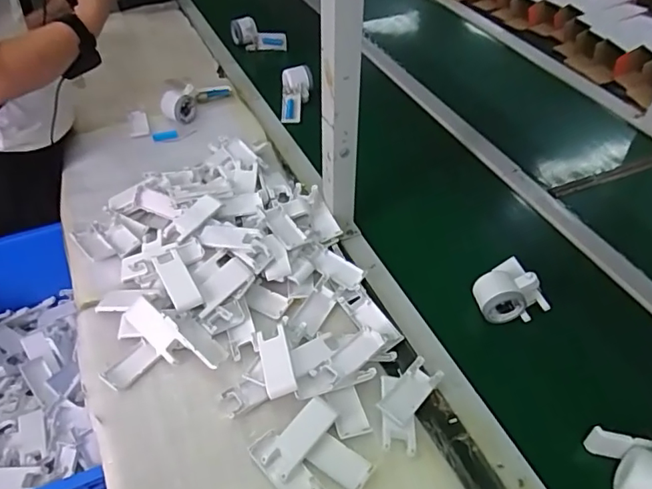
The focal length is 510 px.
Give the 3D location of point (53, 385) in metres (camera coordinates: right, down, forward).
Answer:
(-0.450, 0.233, 0.807)

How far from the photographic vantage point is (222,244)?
0.740m

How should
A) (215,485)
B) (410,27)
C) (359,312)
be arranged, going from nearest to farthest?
(215,485) < (359,312) < (410,27)

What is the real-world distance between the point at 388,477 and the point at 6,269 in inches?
31.33

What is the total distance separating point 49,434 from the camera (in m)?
0.738

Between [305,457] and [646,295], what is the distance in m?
0.551

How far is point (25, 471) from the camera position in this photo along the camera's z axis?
690 millimetres

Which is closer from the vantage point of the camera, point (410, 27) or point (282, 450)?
point (282, 450)

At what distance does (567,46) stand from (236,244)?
1017 millimetres

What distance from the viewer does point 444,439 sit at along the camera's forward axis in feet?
1.964

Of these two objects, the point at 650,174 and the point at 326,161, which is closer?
the point at 326,161

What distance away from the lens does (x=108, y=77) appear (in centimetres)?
120.4

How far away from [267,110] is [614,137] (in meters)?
0.743

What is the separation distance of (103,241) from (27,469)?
35.0cm

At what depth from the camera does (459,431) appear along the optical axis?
0.607 meters

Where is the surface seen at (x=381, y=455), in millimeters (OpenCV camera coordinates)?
(61, 238, 564)

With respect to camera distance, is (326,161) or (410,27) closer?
(326,161)

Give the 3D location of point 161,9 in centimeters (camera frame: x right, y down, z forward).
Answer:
(-47.5, -67.5, 149.7)

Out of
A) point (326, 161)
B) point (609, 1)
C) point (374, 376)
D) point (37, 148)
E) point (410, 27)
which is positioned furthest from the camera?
point (410, 27)

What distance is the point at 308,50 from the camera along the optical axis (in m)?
1.456

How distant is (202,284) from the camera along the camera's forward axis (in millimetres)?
699

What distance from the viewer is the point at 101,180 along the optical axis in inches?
36.94

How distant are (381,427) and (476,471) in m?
0.119
